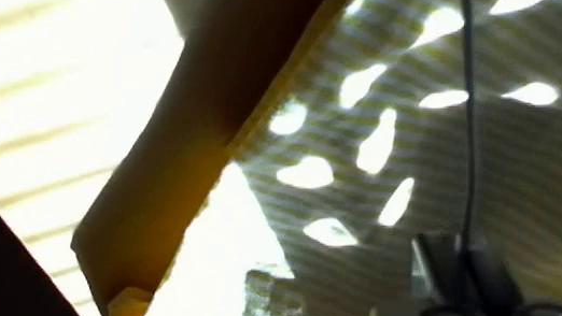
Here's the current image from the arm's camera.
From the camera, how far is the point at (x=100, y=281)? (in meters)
0.416 m
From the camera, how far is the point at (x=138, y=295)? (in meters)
0.423 m
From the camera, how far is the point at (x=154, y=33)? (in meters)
0.324 m
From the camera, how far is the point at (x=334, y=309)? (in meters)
0.426 m
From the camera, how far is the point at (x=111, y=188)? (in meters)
0.374 m
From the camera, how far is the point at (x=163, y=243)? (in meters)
0.407 m
